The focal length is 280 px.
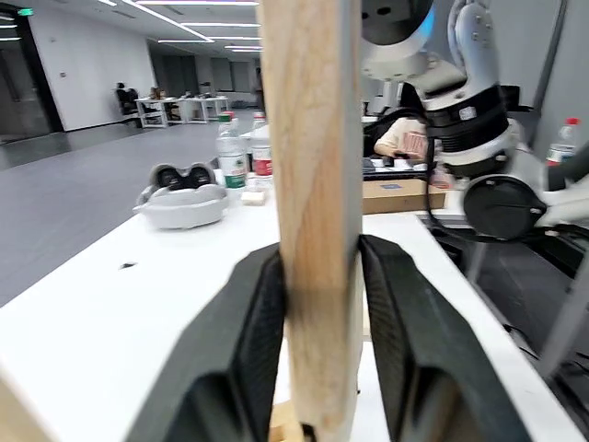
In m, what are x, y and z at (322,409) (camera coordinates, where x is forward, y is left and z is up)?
(0.097, -0.004, -0.060)

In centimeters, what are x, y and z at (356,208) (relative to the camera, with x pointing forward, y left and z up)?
(8.4, -1.4, 0.8)

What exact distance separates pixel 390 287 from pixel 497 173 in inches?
10.84

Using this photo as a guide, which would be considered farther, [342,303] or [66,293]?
[66,293]

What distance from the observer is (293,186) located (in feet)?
0.24

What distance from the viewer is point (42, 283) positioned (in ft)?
1.57

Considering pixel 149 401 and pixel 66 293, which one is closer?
pixel 149 401

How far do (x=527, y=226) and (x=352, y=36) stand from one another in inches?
11.15

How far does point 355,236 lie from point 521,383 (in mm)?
344

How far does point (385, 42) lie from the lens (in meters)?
0.20

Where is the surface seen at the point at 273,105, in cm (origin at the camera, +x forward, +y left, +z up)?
(7.0, 0.9, 3.2)

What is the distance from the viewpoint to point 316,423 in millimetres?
99

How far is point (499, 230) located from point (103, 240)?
0.73m

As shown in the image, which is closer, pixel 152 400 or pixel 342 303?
pixel 152 400

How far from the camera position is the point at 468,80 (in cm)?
23.8

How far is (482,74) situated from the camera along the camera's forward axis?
0.23 m

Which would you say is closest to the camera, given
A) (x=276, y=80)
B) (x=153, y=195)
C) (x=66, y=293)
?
(x=276, y=80)

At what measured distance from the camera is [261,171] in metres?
0.96

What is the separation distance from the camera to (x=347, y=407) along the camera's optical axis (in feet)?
0.32

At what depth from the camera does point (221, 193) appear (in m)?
0.72

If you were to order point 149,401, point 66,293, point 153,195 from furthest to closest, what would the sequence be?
point 153,195
point 66,293
point 149,401

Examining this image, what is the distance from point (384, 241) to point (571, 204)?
0.28 meters

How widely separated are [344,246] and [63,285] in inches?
23.36
